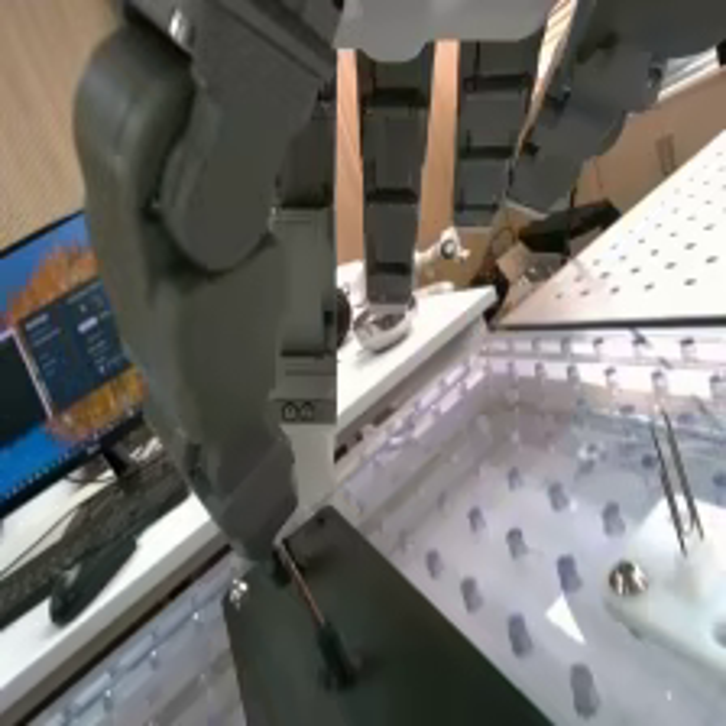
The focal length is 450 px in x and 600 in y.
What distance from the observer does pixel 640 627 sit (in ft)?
0.387

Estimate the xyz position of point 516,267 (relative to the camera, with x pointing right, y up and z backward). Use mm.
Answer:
(852, 404, -2532)

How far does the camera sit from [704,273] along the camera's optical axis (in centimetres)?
26.1

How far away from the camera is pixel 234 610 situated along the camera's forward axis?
214 millimetres

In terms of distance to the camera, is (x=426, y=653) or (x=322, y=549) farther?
(x=322, y=549)

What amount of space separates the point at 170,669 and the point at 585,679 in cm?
19.4

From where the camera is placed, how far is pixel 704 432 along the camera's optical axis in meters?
0.165

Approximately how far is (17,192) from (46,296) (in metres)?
1.767

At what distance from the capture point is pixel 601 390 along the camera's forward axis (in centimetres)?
22.1

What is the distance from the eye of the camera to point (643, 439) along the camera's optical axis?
17.9 cm

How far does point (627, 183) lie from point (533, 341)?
2.601 m

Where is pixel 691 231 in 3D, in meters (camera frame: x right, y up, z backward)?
(0.235, 0.071, -0.318)

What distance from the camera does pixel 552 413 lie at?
8.99 inches

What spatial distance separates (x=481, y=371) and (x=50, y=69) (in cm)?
268.6

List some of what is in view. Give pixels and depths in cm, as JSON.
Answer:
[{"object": "black plate", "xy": [380, 633], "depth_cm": 15.6}]

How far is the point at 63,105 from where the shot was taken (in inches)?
85.72

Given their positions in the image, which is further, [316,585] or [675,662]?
[316,585]

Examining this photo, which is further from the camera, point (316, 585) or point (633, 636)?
point (316, 585)
